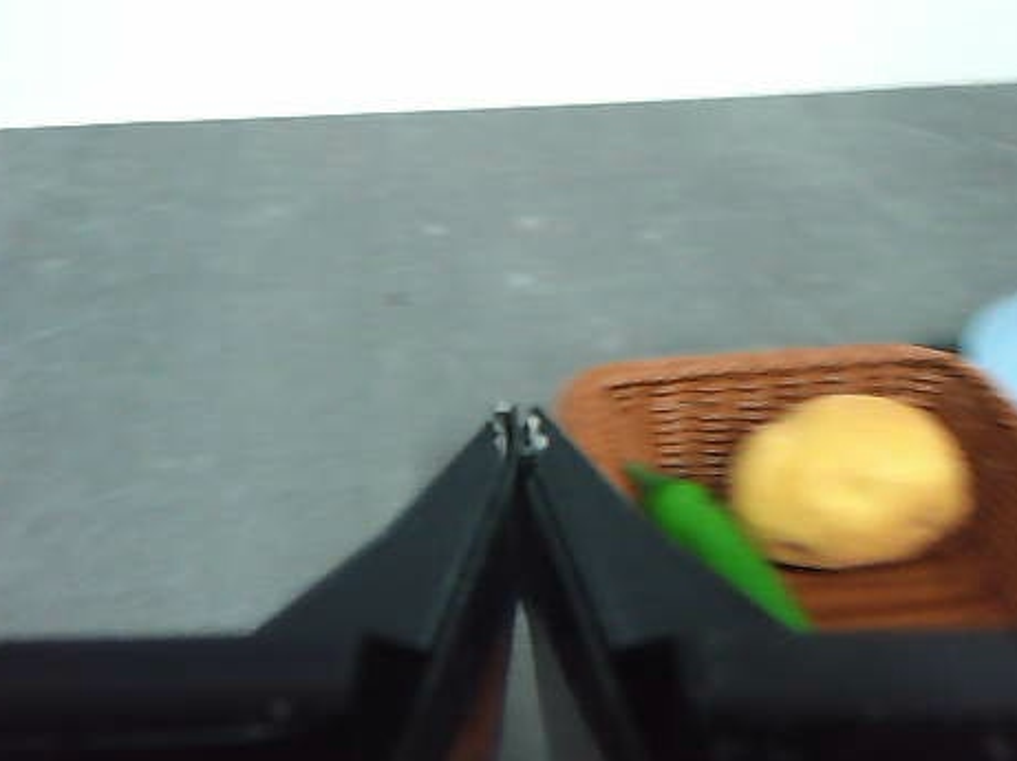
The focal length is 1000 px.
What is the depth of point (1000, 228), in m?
0.674
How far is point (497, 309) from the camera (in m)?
0.580
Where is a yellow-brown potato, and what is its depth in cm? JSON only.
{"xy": [848, 481], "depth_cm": 37.9}
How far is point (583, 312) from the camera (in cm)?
58.0
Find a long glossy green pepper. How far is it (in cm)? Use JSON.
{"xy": [676, 504], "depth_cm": 39.3}
